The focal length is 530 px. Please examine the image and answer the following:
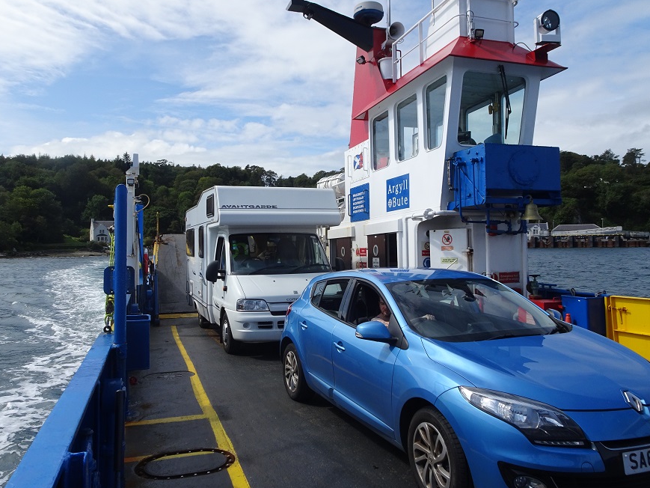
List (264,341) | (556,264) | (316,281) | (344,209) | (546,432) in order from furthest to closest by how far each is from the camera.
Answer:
(556,264)
(344,209)
(264,341)
(316,281)
(546,432)

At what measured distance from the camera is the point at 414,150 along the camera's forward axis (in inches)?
384

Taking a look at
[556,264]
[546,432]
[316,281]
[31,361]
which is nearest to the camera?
[546,432]

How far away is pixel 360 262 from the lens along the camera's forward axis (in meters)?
11.5

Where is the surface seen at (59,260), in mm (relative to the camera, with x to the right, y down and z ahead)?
(-30765, 1953, 60643)

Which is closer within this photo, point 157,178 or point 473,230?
point 473,230

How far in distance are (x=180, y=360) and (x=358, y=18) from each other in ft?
27.3

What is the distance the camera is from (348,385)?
4687mm

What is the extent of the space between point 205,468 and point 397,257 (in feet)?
21.1

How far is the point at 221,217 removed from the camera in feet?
29.0

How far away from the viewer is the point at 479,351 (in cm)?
374

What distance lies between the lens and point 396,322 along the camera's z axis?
4.28 m

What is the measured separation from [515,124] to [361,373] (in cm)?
646

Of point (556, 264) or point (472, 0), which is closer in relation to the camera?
point (472, 0)

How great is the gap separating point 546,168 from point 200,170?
163ft

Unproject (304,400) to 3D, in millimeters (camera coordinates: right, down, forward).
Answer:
(-228, 1757, 5966)

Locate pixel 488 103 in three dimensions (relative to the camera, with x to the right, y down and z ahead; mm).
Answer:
(2856, -2459, 9279)

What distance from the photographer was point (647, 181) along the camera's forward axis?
214 feet

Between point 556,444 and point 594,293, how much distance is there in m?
6.06

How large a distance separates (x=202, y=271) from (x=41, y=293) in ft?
58.9

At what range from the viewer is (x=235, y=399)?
6305 mm

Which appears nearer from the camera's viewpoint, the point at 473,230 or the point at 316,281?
the point at 316,281

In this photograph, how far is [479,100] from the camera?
9251mm
